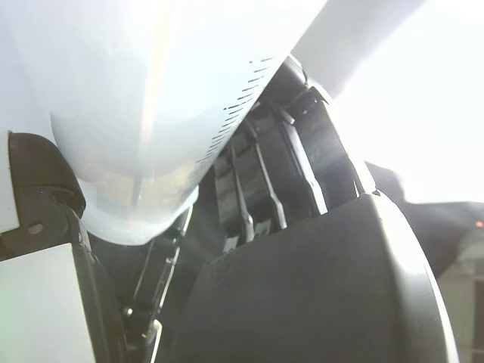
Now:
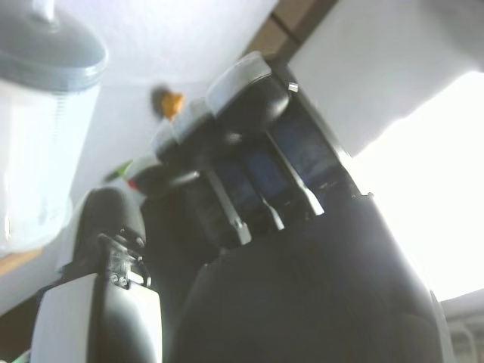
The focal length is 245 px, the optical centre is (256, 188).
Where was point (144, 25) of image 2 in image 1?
out of view
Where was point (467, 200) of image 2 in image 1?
out of view
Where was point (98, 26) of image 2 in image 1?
out of view
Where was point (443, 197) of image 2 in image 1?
out of view
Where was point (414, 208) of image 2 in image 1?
out of view
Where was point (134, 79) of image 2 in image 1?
out of view
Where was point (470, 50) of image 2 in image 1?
out of view
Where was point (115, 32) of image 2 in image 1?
out of view
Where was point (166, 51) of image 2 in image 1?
out of view
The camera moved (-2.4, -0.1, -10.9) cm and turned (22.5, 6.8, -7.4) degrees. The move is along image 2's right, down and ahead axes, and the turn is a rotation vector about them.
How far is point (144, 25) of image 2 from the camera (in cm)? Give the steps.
Match in image 1: out of view, so can't triangulate
Estimated depth ~ 21.5 cm
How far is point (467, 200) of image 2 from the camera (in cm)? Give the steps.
Match in image 1: out of view, so can't triangulate
Estimated depth ~ 51.9 cm
